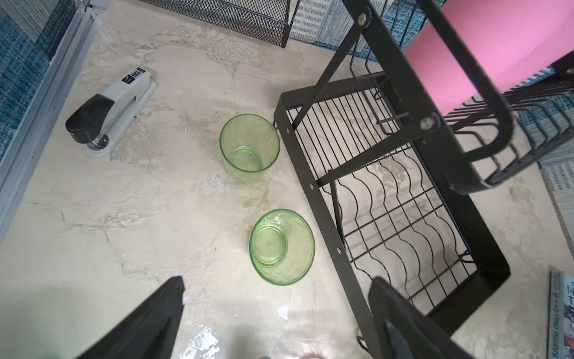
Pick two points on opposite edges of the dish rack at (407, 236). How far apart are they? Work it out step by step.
Real span ≈ 43.3 cm
Edge pixels: (277, 105), (487, 228)
Span in the image = √((487 − 277)² + (228 − 105)²) = 243 px
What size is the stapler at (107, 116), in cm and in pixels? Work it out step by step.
Real span ≈ 14.4 cm
Edge pixels: (81, 143), (150, 75)
Span in the image = √((150 − 81)² + (143 − 75)²) = 97 px
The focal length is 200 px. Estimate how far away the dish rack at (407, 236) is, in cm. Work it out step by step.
Distance from the camera = focal length × real span ÷ span in the image = 200 × 43.3 ÷ 243 = 35.6 cm
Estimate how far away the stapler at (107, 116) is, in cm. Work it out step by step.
Distance from the camera = focal length × real span ÷ span in the image = 200 × 14.4 ÷ 97 = 29.7 cm
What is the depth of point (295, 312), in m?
0.304
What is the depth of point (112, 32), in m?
0.380
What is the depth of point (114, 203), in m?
0.293
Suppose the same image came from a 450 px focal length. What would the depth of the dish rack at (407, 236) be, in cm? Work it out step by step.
Distance from the camera = focal length × real span ÷ span in the image = 450 × 43.3 ÷ 243 = 80.2 cm
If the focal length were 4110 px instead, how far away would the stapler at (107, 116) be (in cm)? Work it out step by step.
Distance from the camera = focal length × real span ÷ span in the image = 4110 × 14.4 ÷ 97 = 610.1 cm
